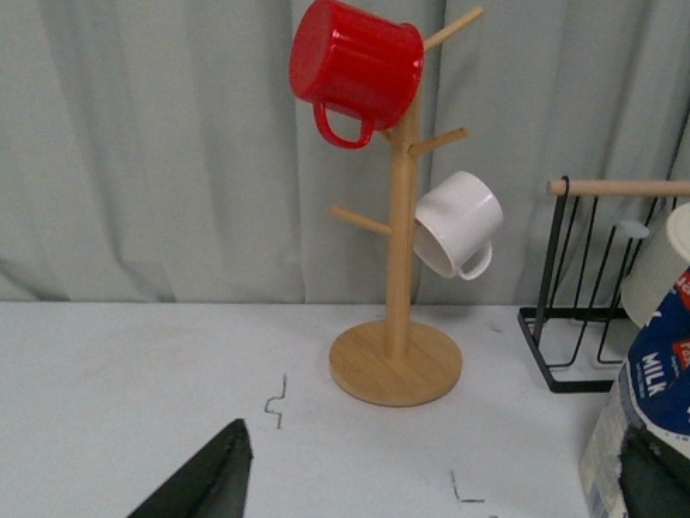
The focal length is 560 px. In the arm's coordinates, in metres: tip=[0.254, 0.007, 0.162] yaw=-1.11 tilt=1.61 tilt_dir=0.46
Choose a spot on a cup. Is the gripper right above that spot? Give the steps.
Cup: pixel (459, 216)
Where the gripper would land: below the picture
Gap right in the picture: about 0.066 m
Gap up in the picture: about 0.370 m
Picture right, in the arm's axes = (cos(yaw), sin(yaw)) = (cos(-1.11), sin(-1.11)) = (0.445, -0.896)
Picture up, in the arm's axes = (-sin(yaw), cos(yaw)) = (0.896, 0.445)
Move = gap right * picture right + gap up * picture up = 0.066 * (0.445, -0.896) + 0.370 * (0.896, 0.445) = (0.361, 0.106) m
Goal = tip + move = (0.254, 0.007) + (0.361, 0.106) = (0.615, 0.113) m
Length of the move = sqrt(0.361^2 + 0.106^2) = 0.376 m
Lined up (within 0.02 m)? 0.376 >= 0.02, so no
